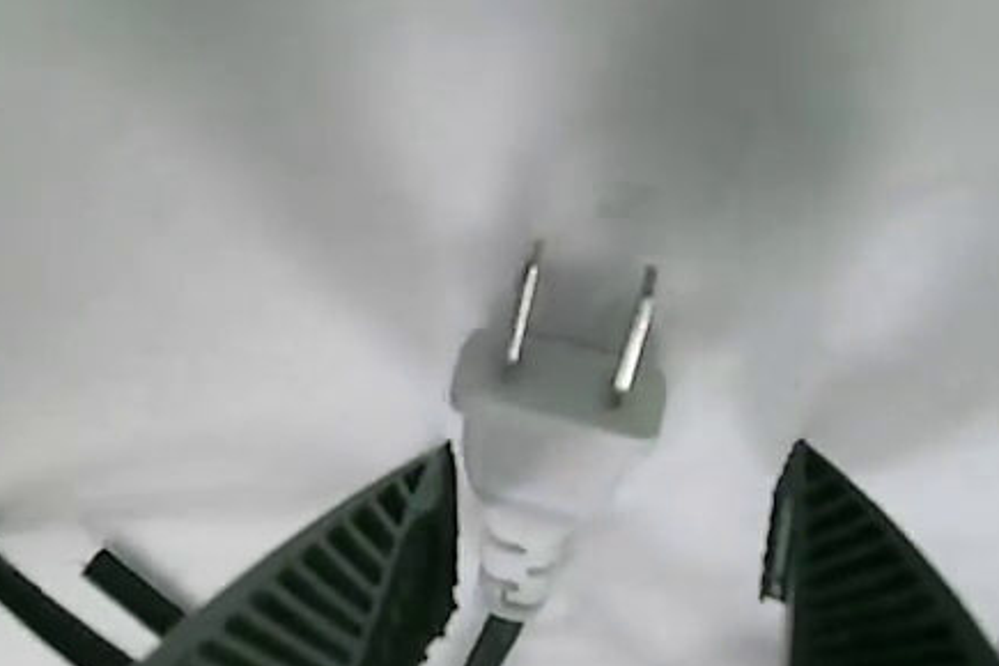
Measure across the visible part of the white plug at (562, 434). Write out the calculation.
True size ≈ 2.3 cm
Edge pixels: (457, 362), (620, 474)
Size in pixels = √((620 − 457)² + (474 − 362)²) = 198 px
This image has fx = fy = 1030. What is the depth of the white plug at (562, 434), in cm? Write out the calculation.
Depth = focal length × true size ÷ size in pixels = 1030 × 2.3 ÷ 198 = 12.0 cm
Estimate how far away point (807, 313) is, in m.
0.12
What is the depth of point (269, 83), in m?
0.12
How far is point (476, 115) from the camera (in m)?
0.11
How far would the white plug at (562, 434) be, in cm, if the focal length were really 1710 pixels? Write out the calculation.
Depth = focal length × true size ÷ size in pixels = 1710 × 2.3 ÷ 198 = 19.9 cm
